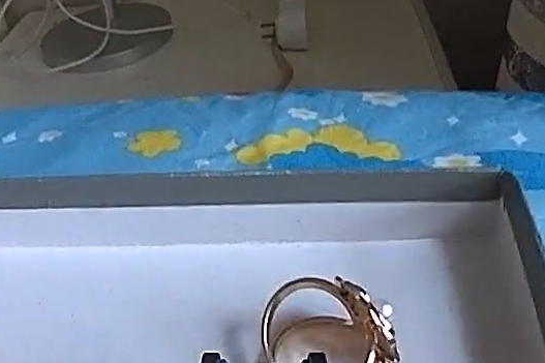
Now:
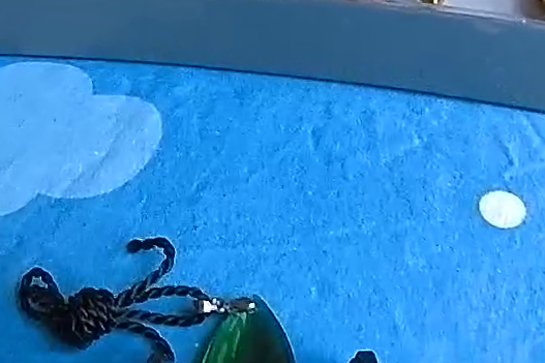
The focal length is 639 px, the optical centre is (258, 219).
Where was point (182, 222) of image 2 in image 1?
out of view
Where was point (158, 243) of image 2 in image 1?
out of view
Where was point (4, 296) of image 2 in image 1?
out of view
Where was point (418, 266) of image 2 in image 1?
out of view
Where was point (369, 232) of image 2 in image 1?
out of view
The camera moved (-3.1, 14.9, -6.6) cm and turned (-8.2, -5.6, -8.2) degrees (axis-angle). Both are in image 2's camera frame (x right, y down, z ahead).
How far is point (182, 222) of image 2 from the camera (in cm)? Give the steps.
Match in image 1: out of view, so can't triangulate
Depth ≈ 16.0 cm
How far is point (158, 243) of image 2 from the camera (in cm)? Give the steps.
Match in image 1: out of view, so can't triangulate
Depth ≈ 15.7 cm
